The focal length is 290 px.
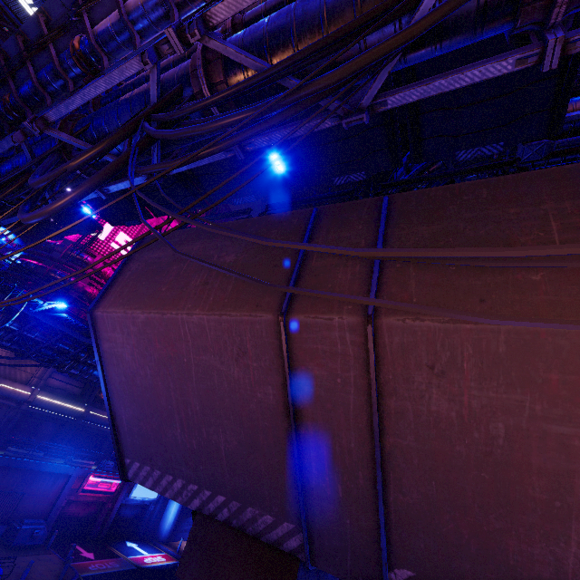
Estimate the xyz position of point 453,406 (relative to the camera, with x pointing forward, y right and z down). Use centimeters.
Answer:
(383, 216, 154)

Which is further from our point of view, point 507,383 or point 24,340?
point 24,340

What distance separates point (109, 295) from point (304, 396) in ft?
19.4

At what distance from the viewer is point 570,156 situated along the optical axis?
11414 mm

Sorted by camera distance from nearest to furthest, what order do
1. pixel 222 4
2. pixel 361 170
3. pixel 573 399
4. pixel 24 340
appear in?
1. pixel 573 399
2. pixel 222 4
3. pixel 361 170
4. pixel 24 340

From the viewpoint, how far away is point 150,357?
6.69 meters

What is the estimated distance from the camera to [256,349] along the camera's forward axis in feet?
17.1

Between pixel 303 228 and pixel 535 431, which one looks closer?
pixel 535 431

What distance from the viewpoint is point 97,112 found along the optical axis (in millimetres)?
7039

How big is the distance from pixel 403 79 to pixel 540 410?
916 centimetres

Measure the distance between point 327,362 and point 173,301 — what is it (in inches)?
146

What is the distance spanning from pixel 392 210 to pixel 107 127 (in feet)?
22.2

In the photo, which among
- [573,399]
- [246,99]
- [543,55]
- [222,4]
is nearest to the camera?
[573,399]

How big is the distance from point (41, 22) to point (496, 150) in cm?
1486

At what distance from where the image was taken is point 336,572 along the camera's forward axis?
206 inches

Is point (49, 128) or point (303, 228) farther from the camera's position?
point (49, 128)

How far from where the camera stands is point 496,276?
12.4 ft

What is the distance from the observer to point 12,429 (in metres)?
24.6

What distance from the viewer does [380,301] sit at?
1.31m

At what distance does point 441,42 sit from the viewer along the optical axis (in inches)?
160

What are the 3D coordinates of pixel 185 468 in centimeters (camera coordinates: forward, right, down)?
(681, -246, 418)

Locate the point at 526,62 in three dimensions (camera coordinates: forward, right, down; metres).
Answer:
(3.85, 3.13, -3.01)

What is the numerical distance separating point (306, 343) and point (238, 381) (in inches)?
69.0
